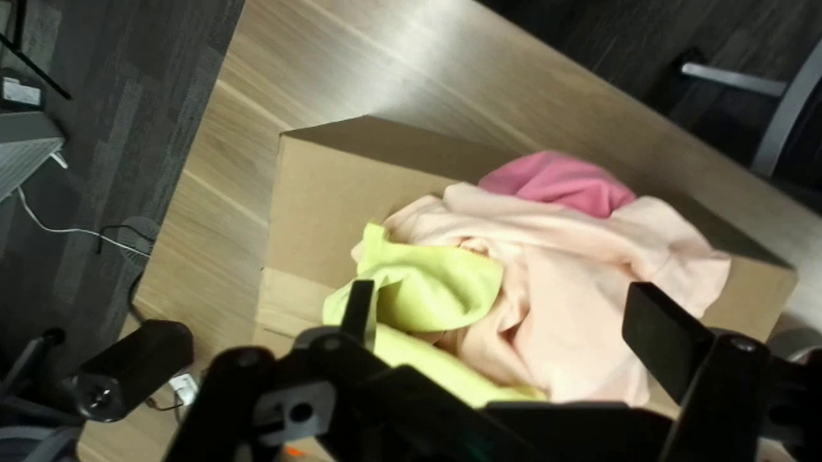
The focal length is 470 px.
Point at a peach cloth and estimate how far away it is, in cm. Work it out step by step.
Pixel: (543, 344)
Opposite edges: (545, 392), (559, 205)
Span in the image = √((559 - 545)² + (392 - 205)²) = 188 px
Actual span ≈ 14.7 cm
Distance from the camera = focal length · actual span / span in the image = 470 · 14.7 / 188 = 36.8 cm
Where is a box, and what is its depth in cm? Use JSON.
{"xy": [361, 164], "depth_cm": 42.9}
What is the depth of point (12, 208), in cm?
183.2
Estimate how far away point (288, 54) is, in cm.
68.0
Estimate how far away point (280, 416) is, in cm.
11.1
